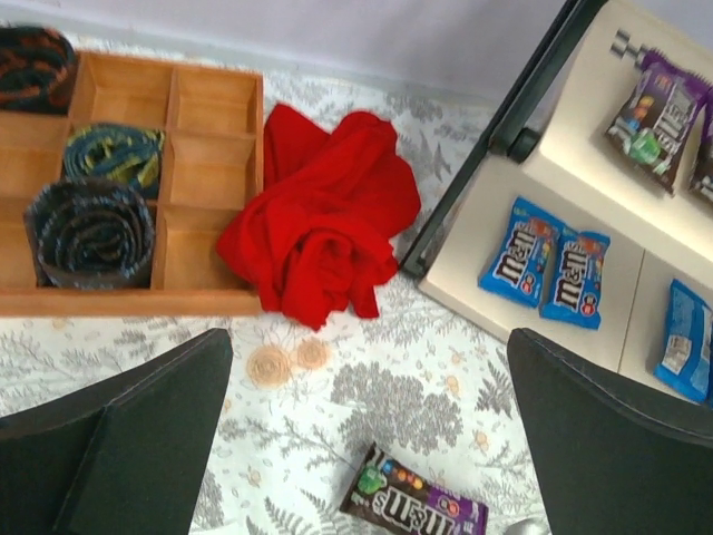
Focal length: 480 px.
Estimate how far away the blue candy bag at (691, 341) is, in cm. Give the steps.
Real size ≈ 5.0 cm
Edges: (664, 336), (710, 345)
Size in pixels = √((710 - 664)² + (345 - 336)²) = 47 px
Depth = focal length × real size / size in pixels = 480 × 5.0 / 47 = 51.1 cm
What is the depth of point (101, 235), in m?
0.402
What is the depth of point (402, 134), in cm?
60.0
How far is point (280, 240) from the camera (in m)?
0.373
